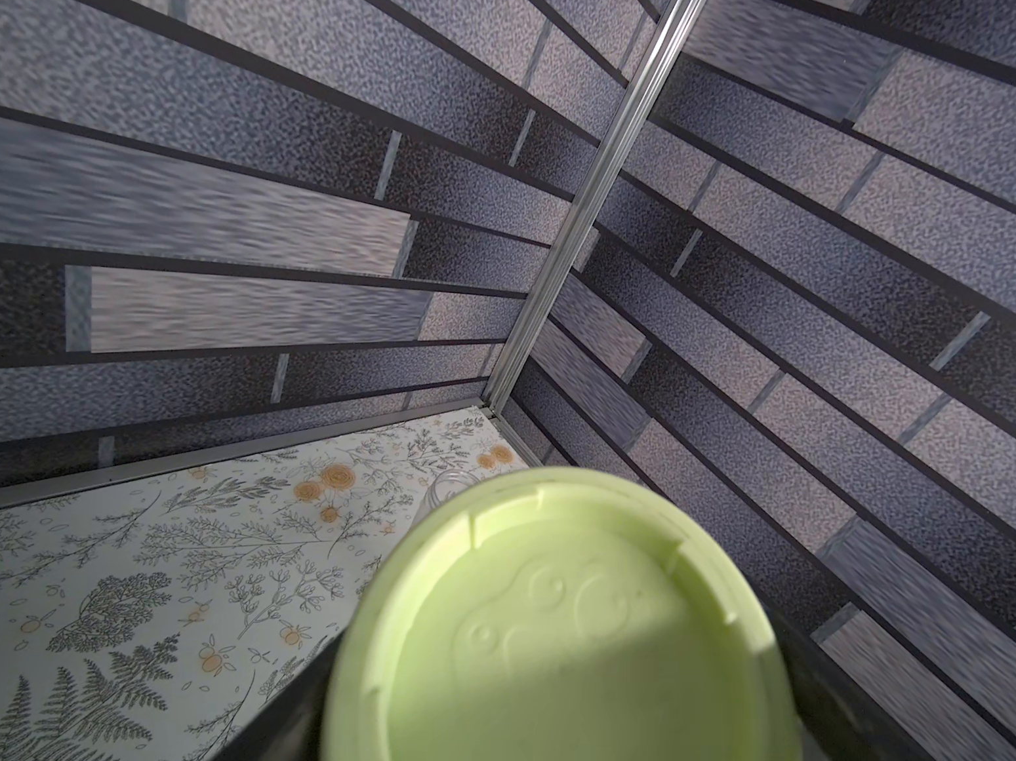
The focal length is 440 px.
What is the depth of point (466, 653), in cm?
8.0
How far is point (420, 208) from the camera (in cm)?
54.5
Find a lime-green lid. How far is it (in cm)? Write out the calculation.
Location: (557, 623)
Edges: (354, 623), (769, 623)
Size in the image = 769 - 354 = 415 px
Physical size ≈ 7.3 cm
Distance from the camera = focal length · physical size / size in the image = 440 · 7.3 / 415 = 7.7 cm
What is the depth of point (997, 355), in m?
0.472
